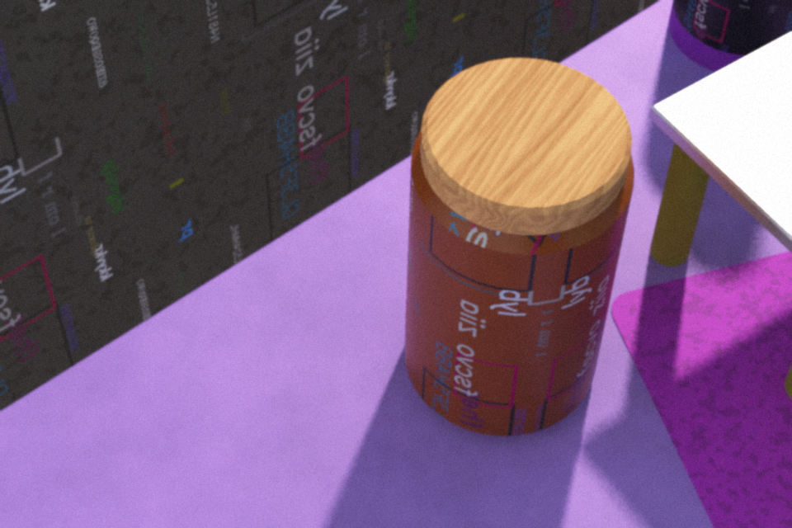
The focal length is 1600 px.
please estimate depth for the point at (406, 200)
Use metres. Round it.
Answer:
0.75
please estimate depth for the point at (637, 186)
Use metres. Round it.
Answer:
0.76
please estimate depth for the jar near (514, 242)
Use metres. Round it.
Answer:
0.57
please estimate depth for the point at (524, 211)
Use metres. Round it.
Answer:
0.55
please estimate depth for the point at (711, 191)
Use metres. Round it.
Answer:
0.75
please estimate depth for the point at (787, 68)
Use metres. Round it.
Answer:
0.66
Along the viewing direction, how far away is the point at (725, 44), in metres? Round it.
Answer:
0.78
